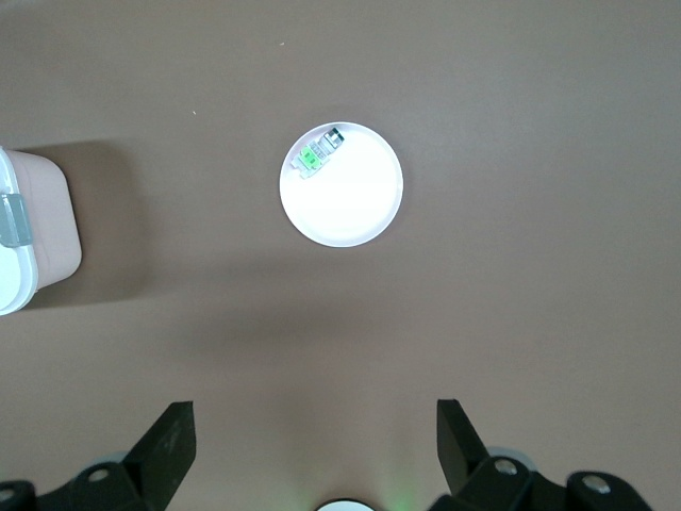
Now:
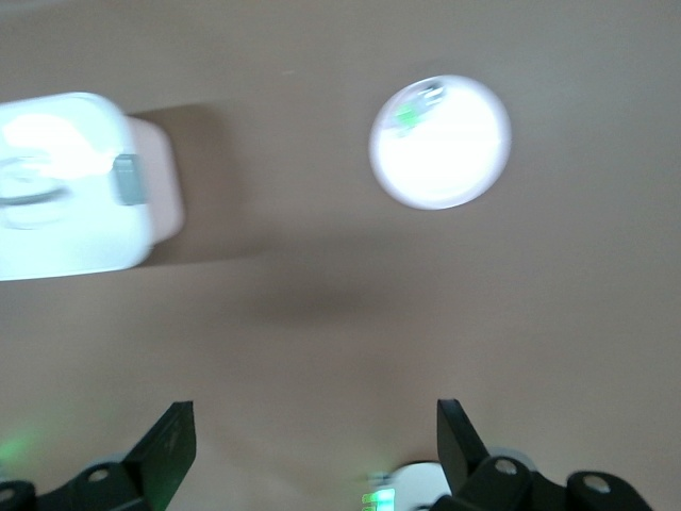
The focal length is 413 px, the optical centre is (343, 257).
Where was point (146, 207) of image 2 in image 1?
[30, 248]
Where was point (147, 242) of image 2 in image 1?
[32, 284]
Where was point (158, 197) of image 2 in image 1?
[50, 236]
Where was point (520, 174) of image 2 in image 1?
[418, 213]
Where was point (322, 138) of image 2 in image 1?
[229, 178]
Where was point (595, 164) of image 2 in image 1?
[484, 205]
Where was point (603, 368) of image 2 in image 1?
[503, 396]
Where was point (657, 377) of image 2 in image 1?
[549, 401]
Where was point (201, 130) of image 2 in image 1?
[103, 167]
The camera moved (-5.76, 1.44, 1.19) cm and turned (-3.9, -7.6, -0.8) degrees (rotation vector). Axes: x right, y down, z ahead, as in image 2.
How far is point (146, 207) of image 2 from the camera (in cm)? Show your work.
Same point in image 1: (30, 248)
Lens distortion: small
Without the rotation = (30, 248) rotated by (3.9, 7.6, 0.8) degrees = (108, 218)
Shift in x = 108 - 146 = -38 px
Pixels from centre = 108 - 343 = -235 px
Depth = (focal length * move right - pixels from centre * move ahead) / shift = (413 * (-5.76) - (-235) * 1.19) / (-38) = (-2378.88 - (-279.65)) / (-38) = -2099.23 / (-38) = 55.2 cm
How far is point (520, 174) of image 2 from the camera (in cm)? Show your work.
Same point in image 1: (418, 213)
Lens distortion: small
Without the rotation = (418, 213) rotated by (3.9, 7.6, 0.8) degrees = (478, 184)
Shift in x = 478 - 520 = -42 px
Pixels from centre = 478 - 343 = 135 px
Depth = (focal length * move right - pixels from centre * move ahead) / shift = (413 * (-5.76) - 135 * 1.19) / (-42) = (-2378.88 - 160.65) / (-42) = -2539.53 / (-42) = 60.5 cm
